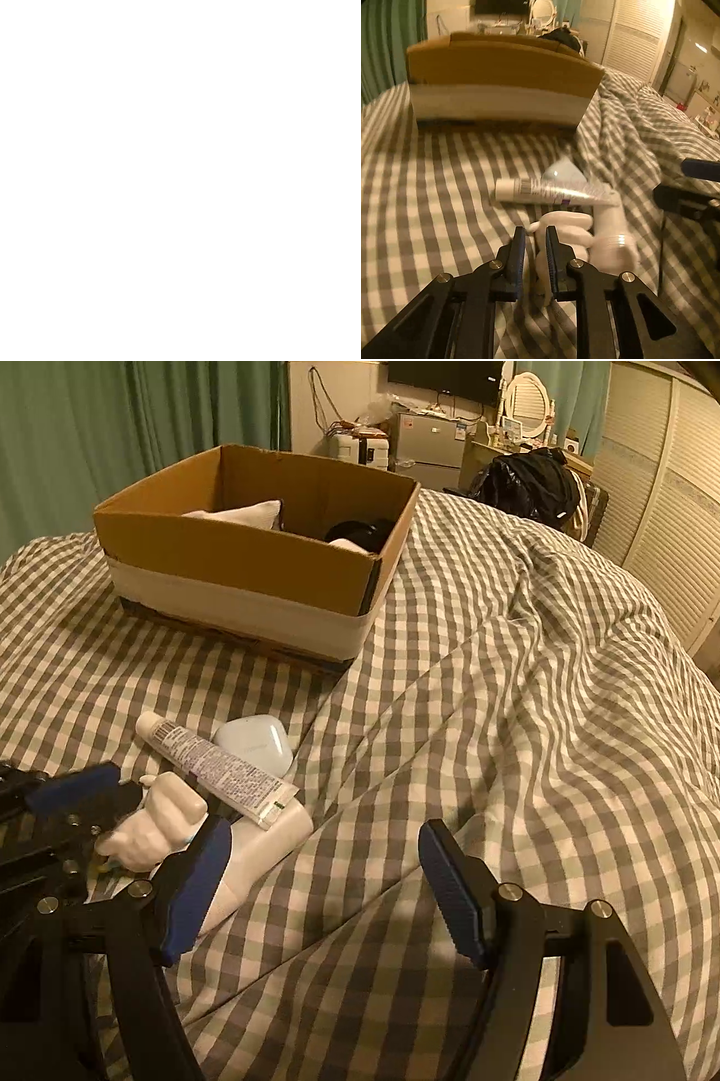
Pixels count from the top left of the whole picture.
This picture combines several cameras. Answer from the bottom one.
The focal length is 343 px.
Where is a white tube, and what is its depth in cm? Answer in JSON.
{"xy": [215, 768], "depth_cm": 18.8}
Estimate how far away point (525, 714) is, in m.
0.201
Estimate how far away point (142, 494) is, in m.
0.208
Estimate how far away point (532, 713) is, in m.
0.198
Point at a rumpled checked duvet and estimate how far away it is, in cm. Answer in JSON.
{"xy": [548, 694], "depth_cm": 21.8}
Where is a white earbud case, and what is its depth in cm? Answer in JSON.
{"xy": [259, 741], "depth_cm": 21.5}
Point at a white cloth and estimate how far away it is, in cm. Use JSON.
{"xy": [242, 511], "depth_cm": 24.4}
